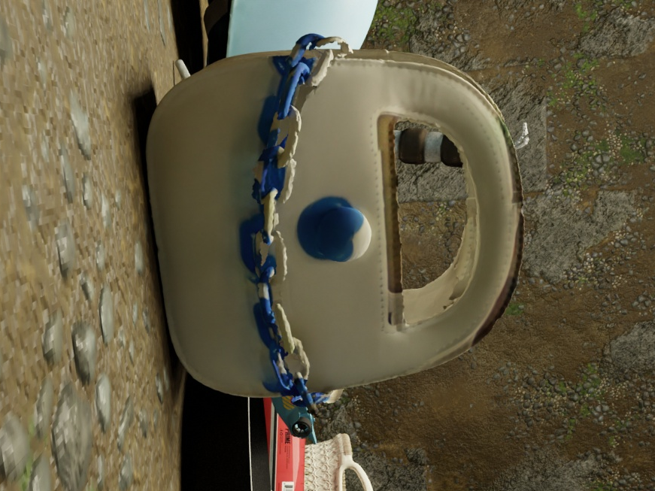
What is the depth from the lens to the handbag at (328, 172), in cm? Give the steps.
Opposite edges: (151, 220), (522, 220)
True size parallel to the image plane ≈ 20.1 cm
Size in pixels = 522 - 151 = 371 px
Focal length ≈ 690 px
Depth = focal length × true size / size in pixels = 690 × 20.1 / 371 = 37.4 cm
